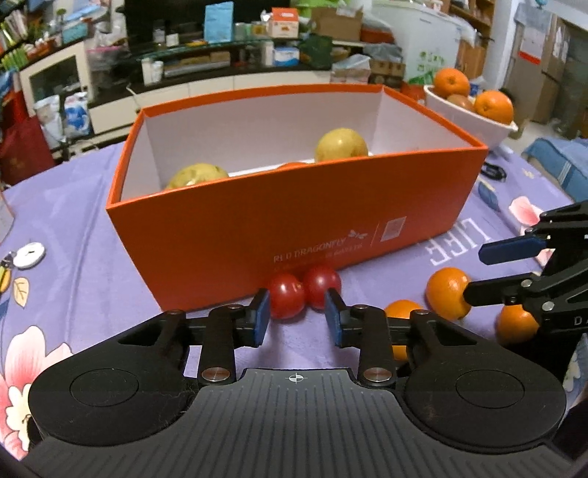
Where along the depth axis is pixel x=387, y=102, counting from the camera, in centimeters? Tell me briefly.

The distance from the camera to pixel x=387, y=102 is 31.0 centimeters.

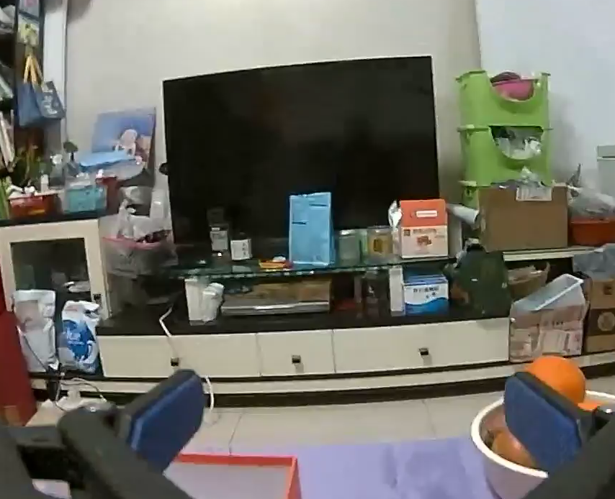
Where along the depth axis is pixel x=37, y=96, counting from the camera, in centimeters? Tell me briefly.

The distance from the camera to pixel x=37, y=96 is 199.3 centimeters.

